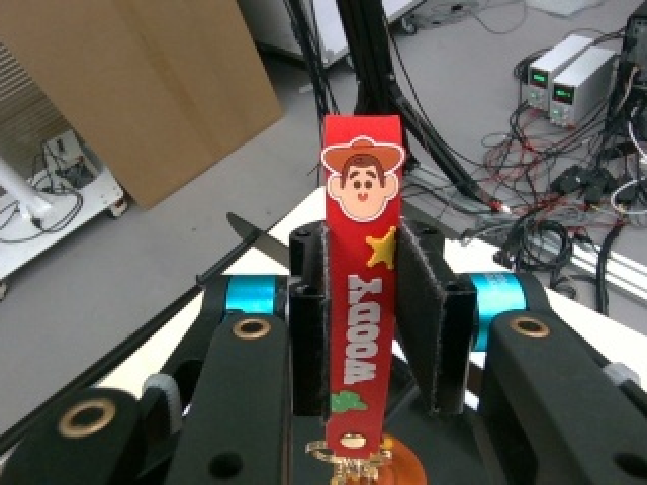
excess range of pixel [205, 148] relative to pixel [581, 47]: 1.4 feet
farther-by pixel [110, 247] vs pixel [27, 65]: 1.3 feet
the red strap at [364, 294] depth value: 0.3 feet
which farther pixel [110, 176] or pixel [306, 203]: Pixel [110, 176]
